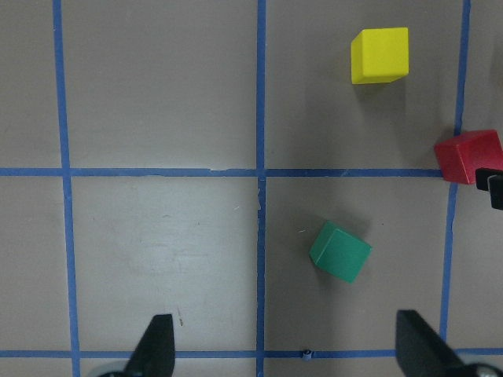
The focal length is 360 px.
how far forward along the tool axis is the red block at (474, 149) relative to the finger tips
Round it. Use a full sentence.
For the fingertips to be even with the red block at (474, 149), the arm must advance 25 centimetres.
is the red block at (474, 149) left of the jaws
Nope
How much up or down, in gripper terms, separates the jaws' aim from the red block at (474, 149)? Round it. Use a full sentence.
In tool coordinates, the vertical delta from the gripper's pointing axis to the red block at (474, 149) is 7 centimetres up.
